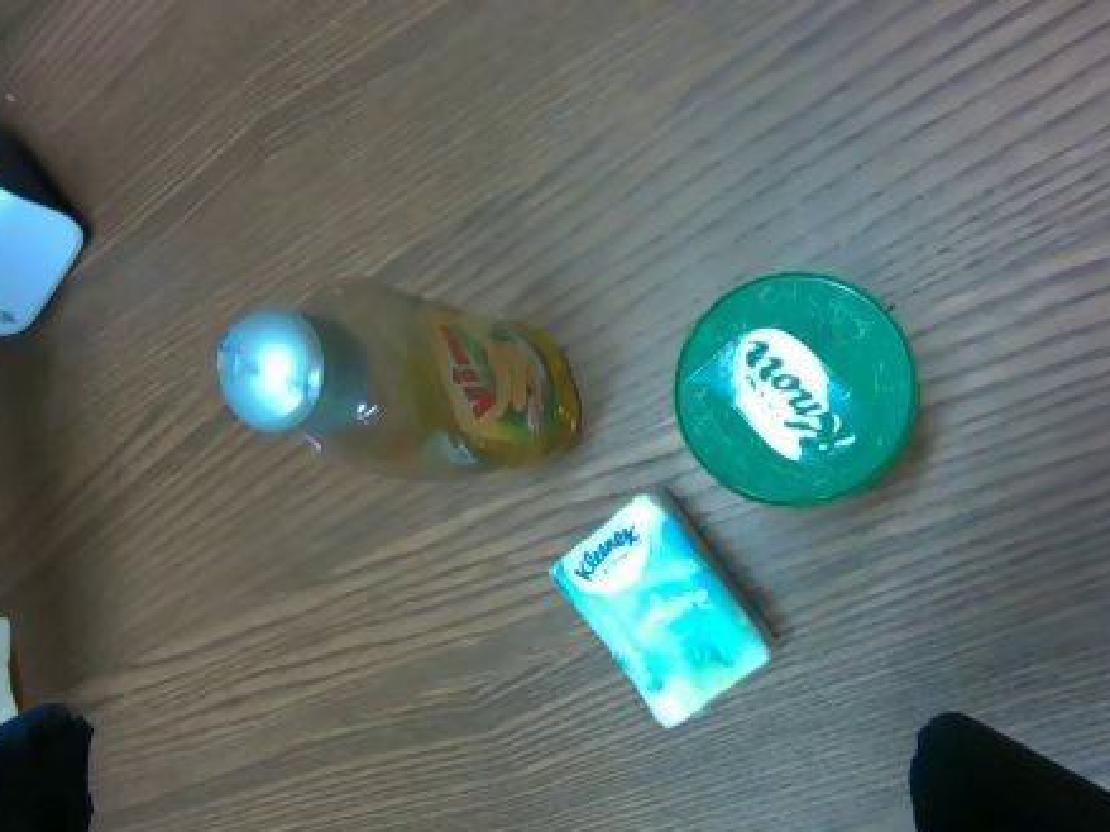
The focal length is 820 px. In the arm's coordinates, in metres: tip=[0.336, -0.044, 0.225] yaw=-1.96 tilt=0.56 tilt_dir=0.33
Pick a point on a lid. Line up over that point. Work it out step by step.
Lid: at (795, 370)
Where the gripper would land: (761, 537)
Offset right in the image: about 0.018 m
Offset up in the image: about 0.056 m
Image right, in the arm's axes = (cos(yaw), sin(yaw)) = (cos(-1.96), sin(-1.96)) = (-0.379, -0.925)
Image up, in the arm's axes = (-sin(yaw), cos(yaw)) = (0.925, -0.379)
Move = offset right * image right + offset up * image up = 0.018 * (-0.379, -0.925) + 0.056 * (0.925, -0.379) = (0.045, -0.038) m
New position = tip + move = (0.336, -0.044) + (0.045, -0.038) = (0.381, -0.082) m
Distance to move = sqrt(0.045^2 + (-0.038)^2) = 0.059 m
Lined up before the move (within 0.02 m)? 0.059 >= 0.02, so no
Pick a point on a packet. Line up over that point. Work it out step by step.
Packet: at (648, 590)
Where the gripper would land: (761, 537)
Offset right in the image: about -0.036 m
Offset up in the image: about -0.017 m
Image right, in the arm's axes = (cos(yaw), sin(yaw)) = (cos(-1.96), sin(-1.96)) = (-0.379, -0.925)
Image up, in the arm's axes = (-sin(yaw), cos(yaw)) = (0.925, -0.379)
Move = offset right * image right + offset up * image up = -0.036 * (-0.379, -0.925) + (-0.017) * (0.925, -0.379) = (-0.002, 0.040) m
New position = tip + move = (0.336, -0.044) + (-0.002, 0.040) = (0.334, -0.004) m
Distance to move = sqrt((-0.002)^2 + 0.040^2) = 0.040 m
Lined up before the move (within 0.02 m)? 0.040 >= 0.02, so no
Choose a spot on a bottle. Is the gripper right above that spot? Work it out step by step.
Bottle: at (423, 390)
Where the gripper would land: (761, 537)
Offset right in the image: about -0.078 m
Offset up in the image: about 0.050 m
Image right, in the arm's axes = (cos(yaw), sin(yaw)) = (cos(-1.96), sin(-1.96)) = (-0.379, -0.925)
Image up, in the arm's axes = (-sin(yaw), cos(yaw)) = (0.925, -0.379)
Move = offset right * image right + offset up * image up = -0.078 * (-0.379, -0.925) + 0.050 * (0.925, -0.379) = (0.076, 0.053) m
New position = tip + move = (0.336, -0.044) + (0.076, 0.053) = (0.412, 0.009) m
Distance to move = sqrt(0.076^2 + 0.053^2) = 0.093 m
Lined up (within 0.02 m)? 0.093 >= 0.02, so no
